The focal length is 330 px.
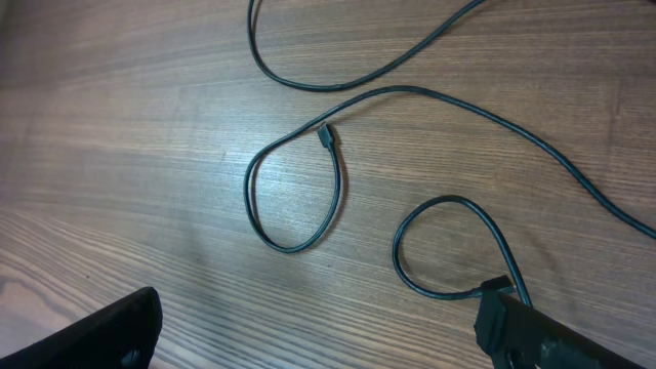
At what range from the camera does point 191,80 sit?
1.517 feet

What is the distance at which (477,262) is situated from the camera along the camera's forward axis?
0.914 feet

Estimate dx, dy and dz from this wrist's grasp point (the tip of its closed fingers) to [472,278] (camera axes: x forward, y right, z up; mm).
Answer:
(183, 124, -44)

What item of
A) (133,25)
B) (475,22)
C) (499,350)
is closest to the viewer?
(499,350)

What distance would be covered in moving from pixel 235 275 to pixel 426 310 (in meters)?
0.205

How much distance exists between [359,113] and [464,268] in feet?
0.595

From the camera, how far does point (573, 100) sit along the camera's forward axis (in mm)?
276

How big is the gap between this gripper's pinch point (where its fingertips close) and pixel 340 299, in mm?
235

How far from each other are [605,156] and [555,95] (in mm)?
63

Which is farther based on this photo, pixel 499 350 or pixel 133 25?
pixel 133 25

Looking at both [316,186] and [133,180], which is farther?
[133,180]

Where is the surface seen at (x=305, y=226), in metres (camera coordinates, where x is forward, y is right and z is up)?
(0.347, -0.019, -0.044)

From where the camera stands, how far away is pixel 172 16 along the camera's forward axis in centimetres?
50.9

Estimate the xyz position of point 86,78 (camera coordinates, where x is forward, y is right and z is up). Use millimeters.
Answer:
(568, -411, 182)

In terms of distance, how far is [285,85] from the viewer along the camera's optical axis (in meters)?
0.396

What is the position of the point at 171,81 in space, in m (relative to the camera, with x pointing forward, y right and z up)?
(0.479, -0.221, 0.148)

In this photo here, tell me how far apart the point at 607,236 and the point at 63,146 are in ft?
2.388

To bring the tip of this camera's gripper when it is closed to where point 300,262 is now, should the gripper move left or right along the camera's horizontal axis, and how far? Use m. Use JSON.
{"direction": "left", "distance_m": 0.024}

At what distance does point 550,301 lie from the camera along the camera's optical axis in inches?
9.97

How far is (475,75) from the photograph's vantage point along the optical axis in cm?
31.2

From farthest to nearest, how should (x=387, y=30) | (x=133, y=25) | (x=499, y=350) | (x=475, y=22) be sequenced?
(x=133, y=25), (x=387, y=30), (x=475, y=22), (x=499, y=350)

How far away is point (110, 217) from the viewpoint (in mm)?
468

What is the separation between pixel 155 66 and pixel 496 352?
0.559 meters

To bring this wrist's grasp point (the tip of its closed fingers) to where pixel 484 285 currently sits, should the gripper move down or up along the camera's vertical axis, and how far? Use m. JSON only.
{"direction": "down", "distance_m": 0.047}

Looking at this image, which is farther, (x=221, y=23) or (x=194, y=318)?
(x=221, y=23)

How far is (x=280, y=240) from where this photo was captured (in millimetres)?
355

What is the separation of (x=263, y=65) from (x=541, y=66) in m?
0.298
